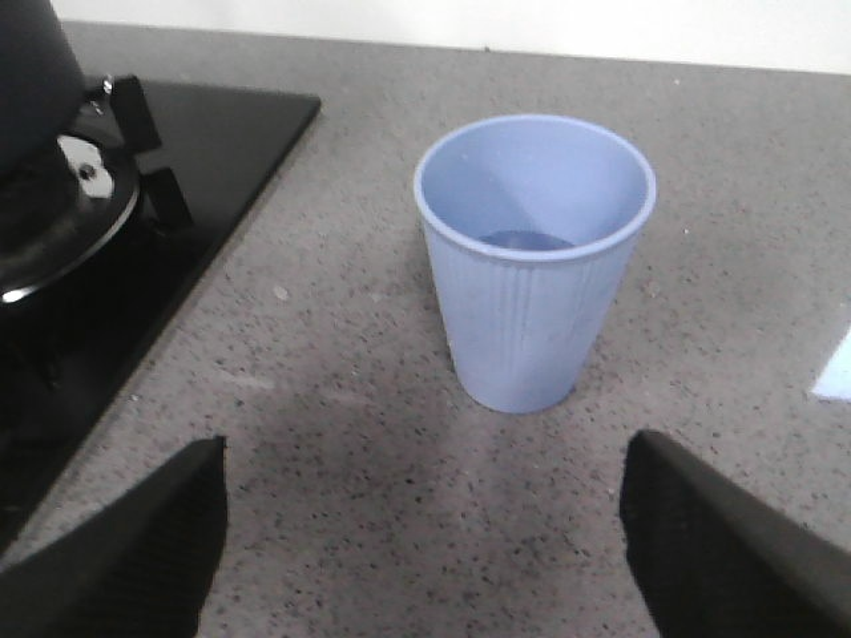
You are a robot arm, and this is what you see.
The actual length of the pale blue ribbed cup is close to 11 centimeters.
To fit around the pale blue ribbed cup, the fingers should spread 8 centimeters.
